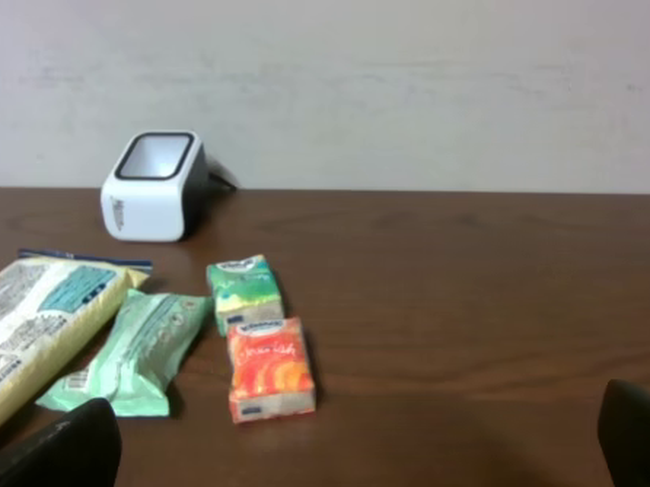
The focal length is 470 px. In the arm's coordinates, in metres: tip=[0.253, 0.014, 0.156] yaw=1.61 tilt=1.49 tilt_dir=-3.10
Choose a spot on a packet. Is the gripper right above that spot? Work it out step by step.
Packet: pixel (271, 392)
Going straight down, the gripper lands: below the picture
Gap right in the picture ≈ -0.047 m
Gap up in the picture ≈ 0.146 m
Picture right, in the arm's axes = (cos(yaw), sin(yaw)) = (cos(1.61), sin(1.61)) = (-0.039, 0.999)
Picture up, in the arm's axes = (-sin(yaw), cos(yaw)) = (-0.999, -0.039)
Move = gap right × picture right + gap up × picture up = -0.047 × (-0.039, 0.999) + 0.146 × (-0.999, -0.039) = (-0.144, -0.053) m
Target = tip + move = (0.253, 0.014) + (-0.144, -0.053) = (0.109, -0.039) m
Distance to move = √((-0.144)² + (-0.053)²) = 0.153 m
Lined up (within 0.02 m)? 0.153 ≥ 0.02, so no
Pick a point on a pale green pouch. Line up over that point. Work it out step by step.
Pale green pouch: pixel (133, 369)
Going straight down, the gripper lands: below the picture
Gap right in the picture ≈ -0.134 m
Gap up in the picture ≈ 0.156 m
Picture right, in the arm's axes = (cos(yaw), sin(yaw)) = (cos(1.61), sin(1.61)) = (-0.039, 0.999)
Picture up, in the arm's axes = (-sin(yaw), cos(yaw)) = (-0.999, -0.039)
Move = gap right × picture right + gap up × picture up = -0.134 × (-0.039, 0.999) + 0.156 × (-0.999, -0.039) = (-0.151, -0.140) m
Target = tip + move = (0.253, 0.014) + (-0.151, -0.140) = (0.102, -0.126) m
Distance to move = √((-0.151)² + (-0.140)²) = 0.206 m
Lined up before the move (within 0.02 m)? 0.206 ≥ 0.02, so no
